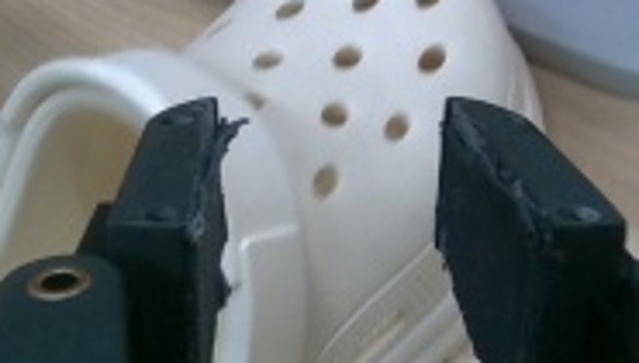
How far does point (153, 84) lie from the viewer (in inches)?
5.75

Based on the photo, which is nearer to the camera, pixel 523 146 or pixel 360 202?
pixel 523 146

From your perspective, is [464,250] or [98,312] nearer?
[98,312]

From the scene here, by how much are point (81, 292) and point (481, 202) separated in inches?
1.79

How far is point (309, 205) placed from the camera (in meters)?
0.168

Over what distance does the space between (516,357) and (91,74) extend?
109 mm

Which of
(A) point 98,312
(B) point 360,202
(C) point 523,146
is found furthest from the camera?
(B) point 360,202

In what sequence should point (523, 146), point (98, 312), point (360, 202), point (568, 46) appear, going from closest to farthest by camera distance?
point (98, 312) → point (523, 146) → point (360, 202) → point (568, 46)

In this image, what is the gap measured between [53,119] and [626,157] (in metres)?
0.172

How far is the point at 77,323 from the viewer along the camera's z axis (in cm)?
6.5

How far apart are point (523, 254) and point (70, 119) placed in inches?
4.79

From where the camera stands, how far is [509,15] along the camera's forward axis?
26.7 cm

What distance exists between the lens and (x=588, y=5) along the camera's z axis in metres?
0.262

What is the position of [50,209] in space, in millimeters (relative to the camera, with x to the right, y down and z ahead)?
(-69, 7, 190)

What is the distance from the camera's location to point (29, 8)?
33.4 cm

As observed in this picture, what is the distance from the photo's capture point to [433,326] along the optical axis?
0.198 metres

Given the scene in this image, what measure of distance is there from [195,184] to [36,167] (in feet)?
0.360

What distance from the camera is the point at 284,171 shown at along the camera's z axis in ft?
0.499

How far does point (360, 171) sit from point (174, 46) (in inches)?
5.98

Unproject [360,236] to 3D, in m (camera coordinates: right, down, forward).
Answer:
(0.009, 0.012, 0.174)

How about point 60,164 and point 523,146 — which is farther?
point 60,164

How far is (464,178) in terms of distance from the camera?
0.094m

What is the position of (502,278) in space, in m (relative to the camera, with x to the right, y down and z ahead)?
(0.020, 0.010, 0.083)
